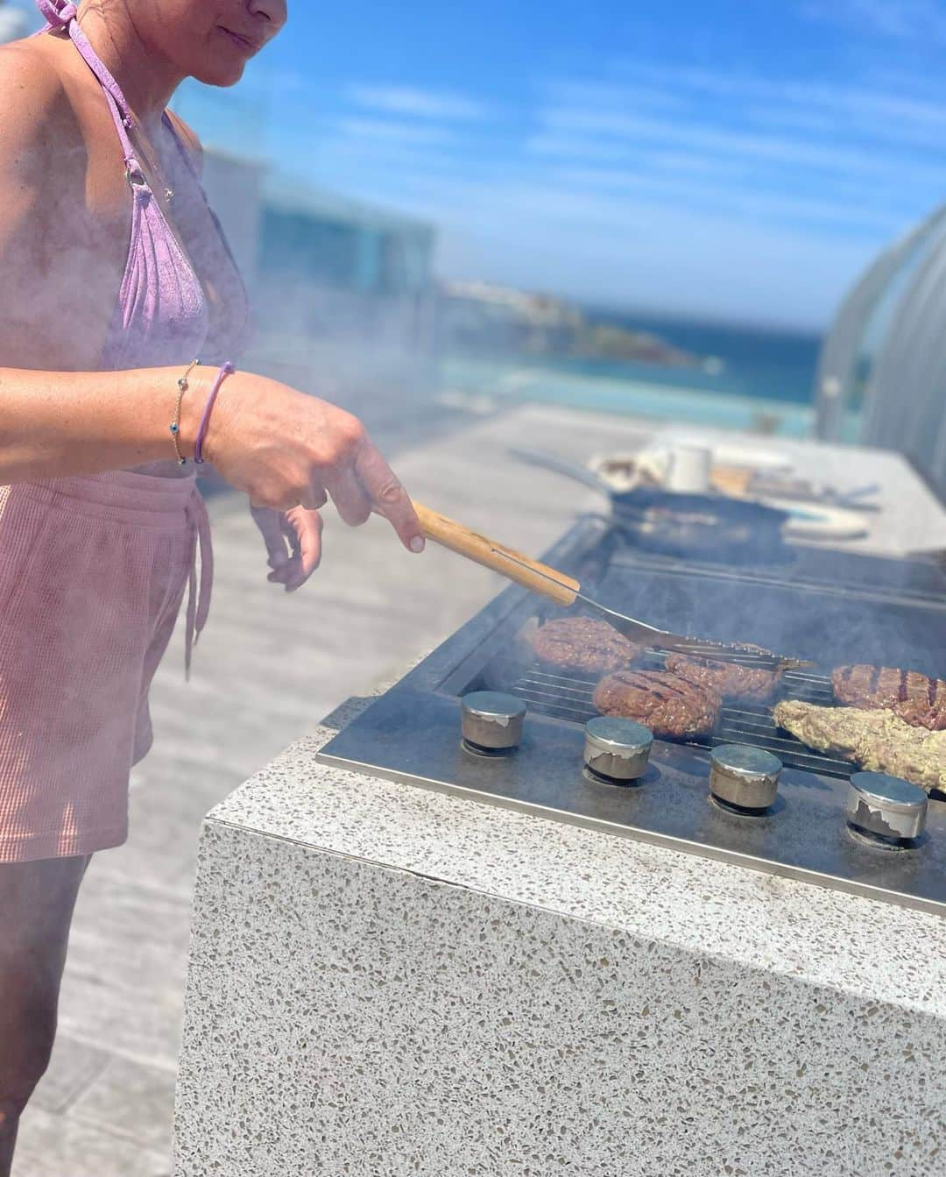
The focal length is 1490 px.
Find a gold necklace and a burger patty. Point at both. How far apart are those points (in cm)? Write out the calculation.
Gold necklace: at (151, 159), depth ≈ 103.9 cm
Burger patty: at (659, 702), depth ≈ 111.2 cm
Offset across the image ≈ 52.8 cm
Depth offset = 111.2 - 103.9 = 7.3 cm
Distance = √(offset across the image² + depth offset²) = √(52.8² + 7.3²) = 53.3 cm
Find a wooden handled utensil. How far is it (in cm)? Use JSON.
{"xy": [573, 594], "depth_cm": 107.2}
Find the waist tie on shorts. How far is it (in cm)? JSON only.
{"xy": [193, 580], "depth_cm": 111.7}
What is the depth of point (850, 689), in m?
1.19
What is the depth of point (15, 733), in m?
1.01
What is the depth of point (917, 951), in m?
0.89
